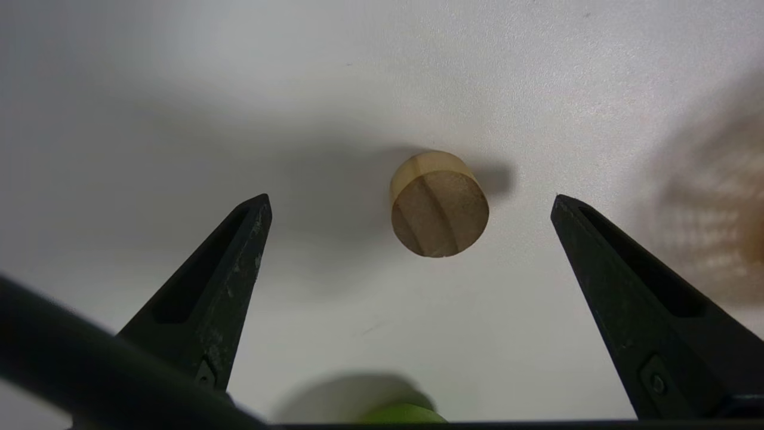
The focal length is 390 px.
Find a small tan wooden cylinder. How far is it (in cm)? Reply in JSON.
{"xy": [439, 202], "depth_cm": 12.5}
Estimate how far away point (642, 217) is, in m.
0.152
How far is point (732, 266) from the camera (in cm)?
16.2
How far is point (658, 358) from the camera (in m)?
0.076
